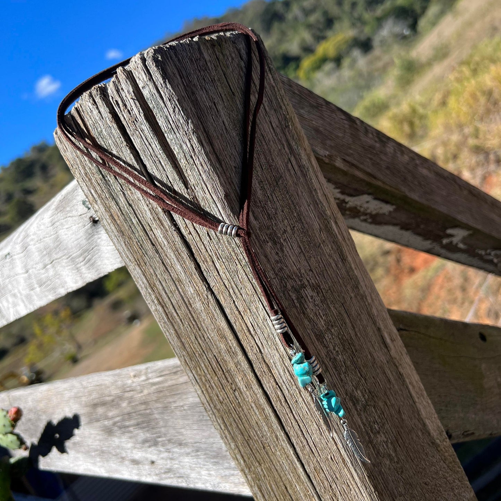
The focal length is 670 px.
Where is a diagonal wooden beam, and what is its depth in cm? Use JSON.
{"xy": [231, 297], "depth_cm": 35.0}
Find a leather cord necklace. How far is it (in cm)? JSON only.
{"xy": [240, 233], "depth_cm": 32.9}
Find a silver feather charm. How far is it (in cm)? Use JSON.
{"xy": [319, 407], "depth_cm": 35.0}
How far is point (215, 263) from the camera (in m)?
0.35
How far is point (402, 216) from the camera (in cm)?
49.9
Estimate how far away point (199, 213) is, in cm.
33.8
